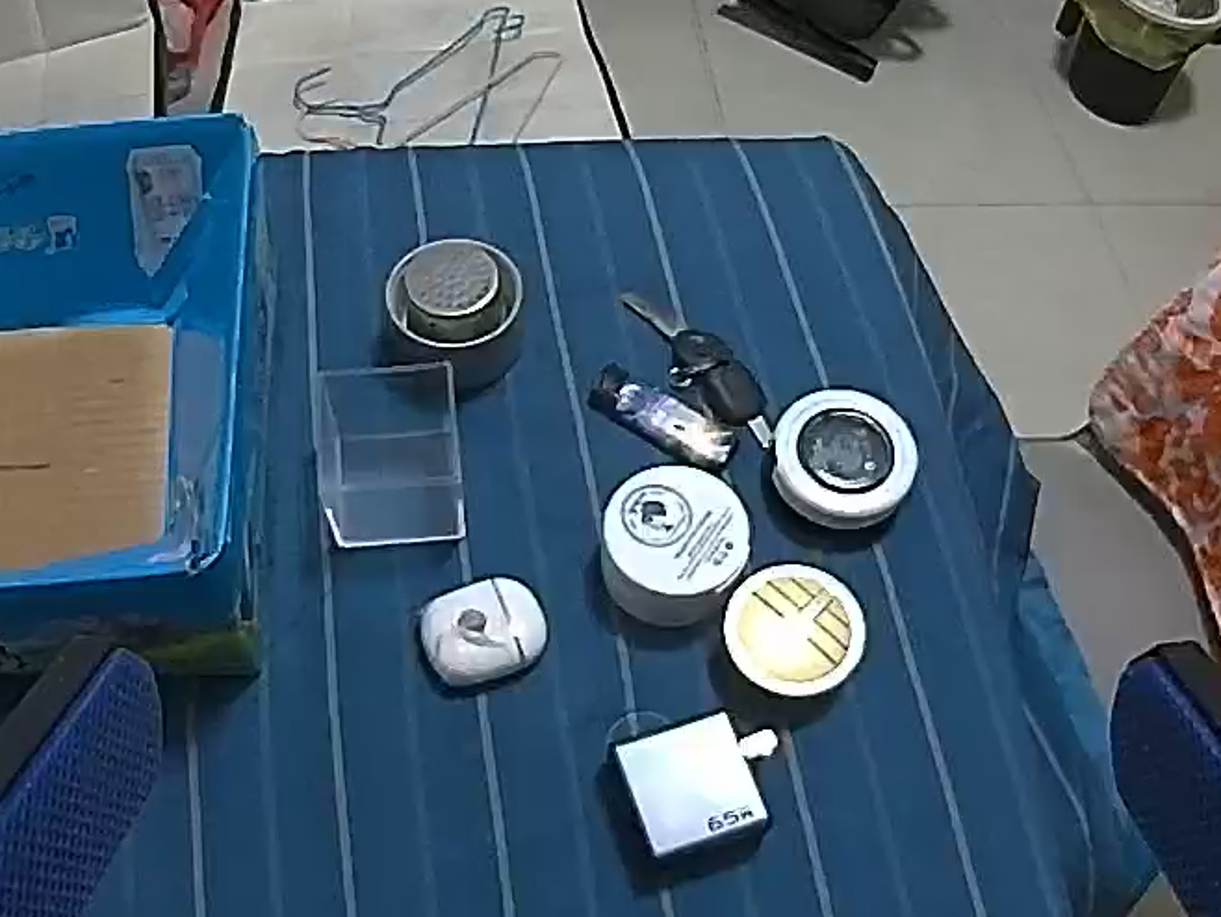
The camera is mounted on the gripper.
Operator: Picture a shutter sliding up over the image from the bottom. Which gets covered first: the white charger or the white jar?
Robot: the white charger
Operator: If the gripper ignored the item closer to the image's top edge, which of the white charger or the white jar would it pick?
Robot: the white charger
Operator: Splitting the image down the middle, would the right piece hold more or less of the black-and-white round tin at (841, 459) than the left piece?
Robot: more
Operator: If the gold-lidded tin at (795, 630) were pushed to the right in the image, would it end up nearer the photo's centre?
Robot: no
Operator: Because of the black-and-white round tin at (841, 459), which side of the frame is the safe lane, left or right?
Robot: left
